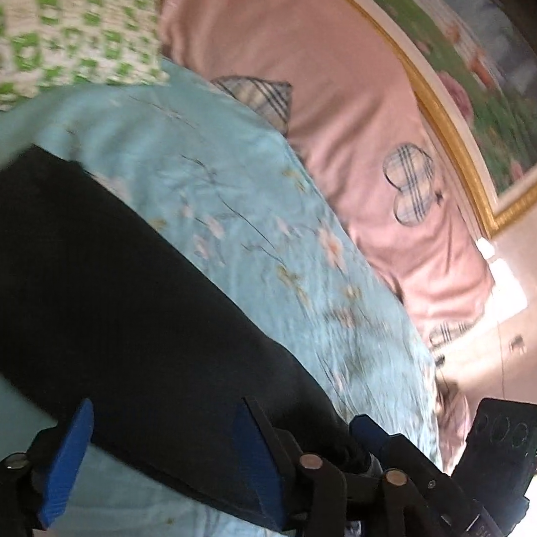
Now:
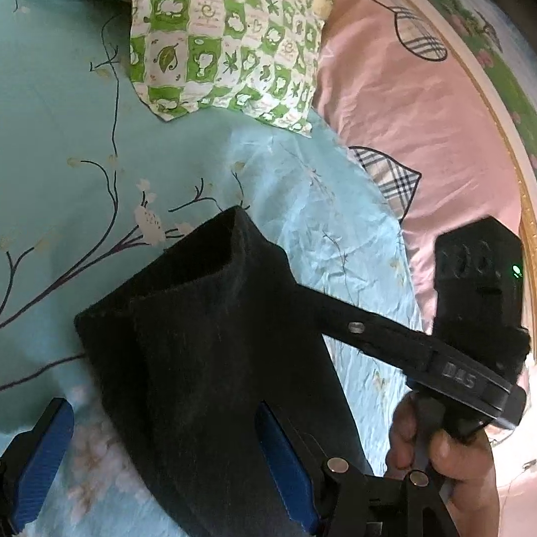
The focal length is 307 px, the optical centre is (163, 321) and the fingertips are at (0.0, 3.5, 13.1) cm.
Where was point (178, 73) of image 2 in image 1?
[7, 70]
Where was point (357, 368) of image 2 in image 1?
[247, 263]
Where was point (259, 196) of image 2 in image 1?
[96, 141]
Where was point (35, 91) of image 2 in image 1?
out of view
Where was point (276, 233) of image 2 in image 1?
[117, 163]
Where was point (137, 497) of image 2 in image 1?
out of view
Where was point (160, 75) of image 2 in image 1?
out of view
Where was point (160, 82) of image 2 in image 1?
out of view
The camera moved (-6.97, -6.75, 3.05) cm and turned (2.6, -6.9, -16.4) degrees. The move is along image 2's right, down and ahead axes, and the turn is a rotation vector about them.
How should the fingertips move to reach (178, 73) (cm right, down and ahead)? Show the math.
Match in image 1: (7, 70)
Lens distortion: too large to triangulate
Depth ≈ 20.2 cm
Right of the camera ≈ 1.3 cm
Down from the camera ≈ -21.6 cm
From the fingertips = (right, down, depth) − fingertips = (1.3, -21.6, 20.2) − (0.0, 3.5, 13.1) = (1.3, -25.1, 7.1) cm
Between the fingers? no
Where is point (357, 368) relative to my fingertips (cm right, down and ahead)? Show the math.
Match in image 1: (247, 263)
Lens distortion: too large to triangulate
Depth ≈ 28.9 cm
Right of the camera ≈ 21.4 cm
Down from the camera ≈ 5.1 cm
From the fingertips = (right, down, depth) − fingertips = (21.4, 5.1, 28.9) − (0.0, 3.5, 13.1) = (21.4, 1.6, 15.8) cm
Between the fingers? no
